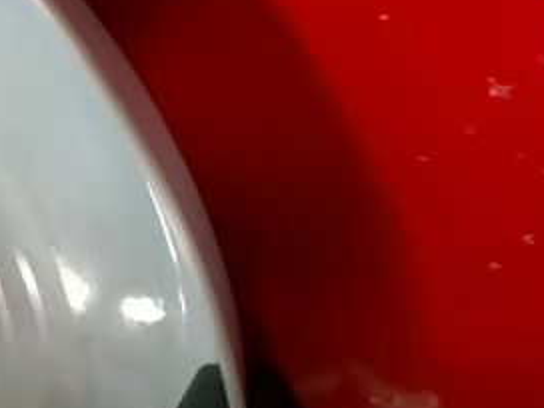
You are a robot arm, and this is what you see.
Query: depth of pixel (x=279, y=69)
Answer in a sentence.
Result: The distance between the lens and pixel (x=279, y=69) is 7.8 cm.
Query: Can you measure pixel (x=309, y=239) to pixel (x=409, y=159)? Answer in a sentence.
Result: Taking depth into account, pixel (x=309, y=239) and pixel (x=409, y=159) are 1.7 cm apart.
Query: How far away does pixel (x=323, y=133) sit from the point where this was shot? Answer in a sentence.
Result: The estimated depth of pixel (x=323, y=133) from the camera is 8.0 cm.
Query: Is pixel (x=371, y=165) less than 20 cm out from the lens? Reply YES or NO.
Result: YES
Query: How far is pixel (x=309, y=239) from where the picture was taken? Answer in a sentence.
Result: The camera sees pixel (x=309, y=239) at a depth of 8.7 cm.
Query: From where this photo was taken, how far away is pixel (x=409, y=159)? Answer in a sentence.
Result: The depth of pixel (x=409, y=159) is 7.8 cm.
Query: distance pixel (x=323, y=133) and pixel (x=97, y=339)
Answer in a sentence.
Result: The Euclidean distance from pixel (x=323, y=133) to pixel (x=97, y=339) measures 4.8 cm.
